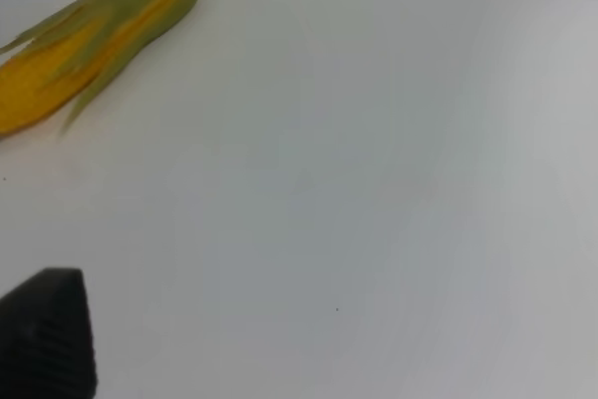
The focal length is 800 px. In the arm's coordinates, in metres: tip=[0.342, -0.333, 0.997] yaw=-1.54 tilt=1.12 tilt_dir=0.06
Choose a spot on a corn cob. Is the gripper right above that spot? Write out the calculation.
Corn cob: at (78, 50)
Where the gripper would land: below the picture
Gap right in the picture: about -0.189 m
Gap up in the picture: about 0.298 m
Picture right, in the arm's axes = (cos(yaw), sin(yaw)) = (cos(-1.54), sin(-1.54)) = (0.031, -1.000)
Picture up, in the arm's axes = (-sin(yaw), cos(yaw)) = (1.000, 0.031)
Move = gap right * picture right + gap up * picture up = -0.189 * (0.031, -1.000) + 0.298 * (1.000, 0.031) = (0.292, 0.198) m
Target = tip + move = (0.342, -0.333) + (0.292, 0.198) = (0.634, -0.135) m
Distance to move = sqrt(0.292^2 + 0.198^2) = 0.353 m
Lined up (within 0.02 m)? 0.353 >= 0.02, so no
